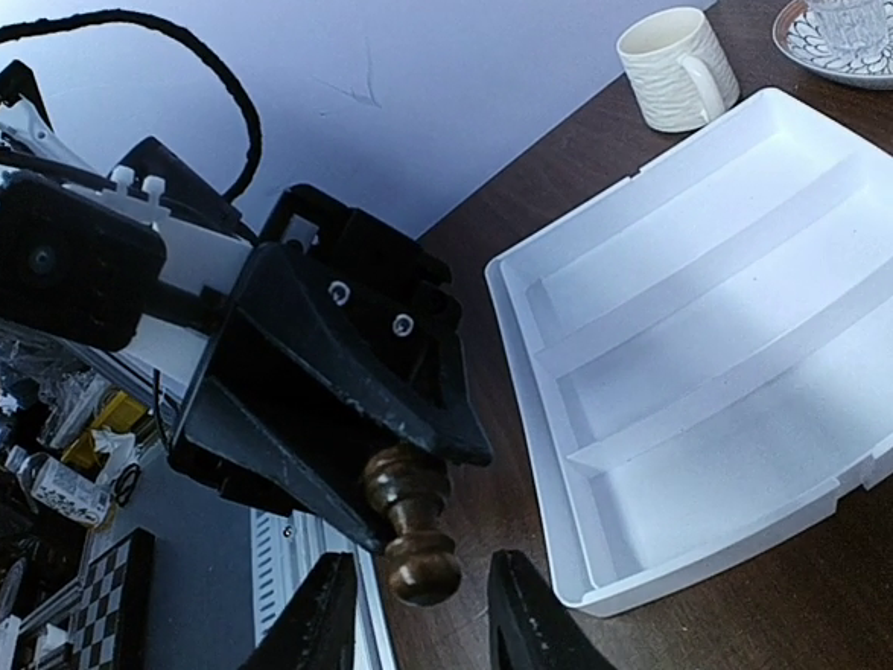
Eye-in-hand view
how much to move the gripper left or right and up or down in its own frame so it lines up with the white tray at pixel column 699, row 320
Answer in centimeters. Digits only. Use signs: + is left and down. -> [-17, 4]
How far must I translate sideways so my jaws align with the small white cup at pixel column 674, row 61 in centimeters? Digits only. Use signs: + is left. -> -21
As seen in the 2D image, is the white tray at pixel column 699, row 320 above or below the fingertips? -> above
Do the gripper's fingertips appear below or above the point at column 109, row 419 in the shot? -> below
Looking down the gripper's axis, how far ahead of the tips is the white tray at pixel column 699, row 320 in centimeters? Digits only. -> 20
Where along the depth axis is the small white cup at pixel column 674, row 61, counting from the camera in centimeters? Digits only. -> 36
